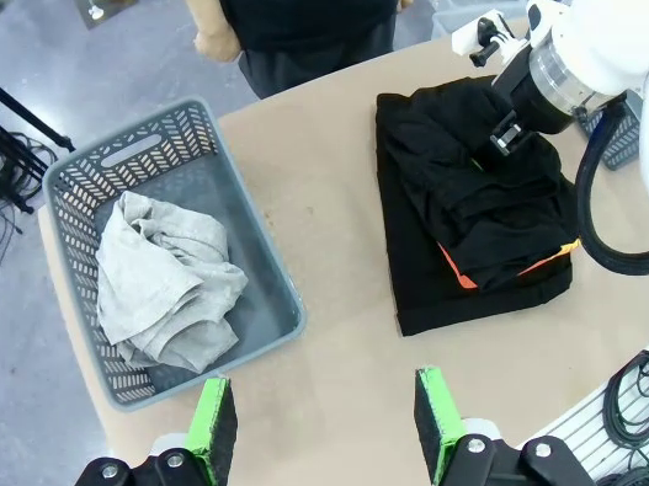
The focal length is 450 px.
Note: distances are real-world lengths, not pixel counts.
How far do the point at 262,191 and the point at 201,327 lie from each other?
0.662 ft

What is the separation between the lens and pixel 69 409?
51.06 inches

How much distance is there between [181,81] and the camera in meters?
1.664

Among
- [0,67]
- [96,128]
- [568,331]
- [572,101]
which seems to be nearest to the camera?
[572,101]

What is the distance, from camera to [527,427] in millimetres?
514

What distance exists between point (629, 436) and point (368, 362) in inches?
21.79

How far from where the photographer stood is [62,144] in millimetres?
1470

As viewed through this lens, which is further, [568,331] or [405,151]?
[568,331]

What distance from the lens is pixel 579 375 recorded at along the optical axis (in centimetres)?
53.3

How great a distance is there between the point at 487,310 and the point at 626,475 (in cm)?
47.5

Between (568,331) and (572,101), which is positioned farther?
(568,331)

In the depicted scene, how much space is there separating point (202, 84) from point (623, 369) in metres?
1.673

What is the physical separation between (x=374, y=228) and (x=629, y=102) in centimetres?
54.9

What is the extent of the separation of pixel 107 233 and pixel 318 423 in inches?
13.43

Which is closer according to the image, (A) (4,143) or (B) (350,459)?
(B) (350,459)

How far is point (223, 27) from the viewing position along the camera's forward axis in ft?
2.431

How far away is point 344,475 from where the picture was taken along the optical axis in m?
0.496

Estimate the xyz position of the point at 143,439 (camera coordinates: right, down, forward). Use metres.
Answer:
(-0.231, 0.251, 0.499)

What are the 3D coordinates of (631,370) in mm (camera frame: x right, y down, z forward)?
(567, 232, 662)

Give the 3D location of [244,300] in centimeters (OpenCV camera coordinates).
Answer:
(-10.0, 7.2, 54.8)

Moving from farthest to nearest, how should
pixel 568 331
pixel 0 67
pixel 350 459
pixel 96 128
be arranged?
pixel 0 67 > pixel 96 128 > pixel 568 331 > pixel 350 459

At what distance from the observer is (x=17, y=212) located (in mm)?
1491

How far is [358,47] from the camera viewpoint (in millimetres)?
849
